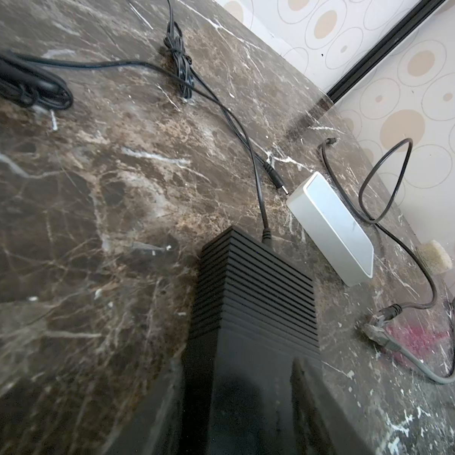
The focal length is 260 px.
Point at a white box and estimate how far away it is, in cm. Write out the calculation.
Position in the image: (323, 215)
Edge pixels: (301, 185), (370, 279)
Size in the image = √((370 − 301)² + (279 − 185)²) = 117 px
True size ≈ 10.4 cm
Depth = focal length × true size / size in the image = 260 × 10.4 / 117 = 23.1 cm
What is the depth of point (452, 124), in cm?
61.8
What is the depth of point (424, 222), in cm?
65.5
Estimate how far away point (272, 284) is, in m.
0.13
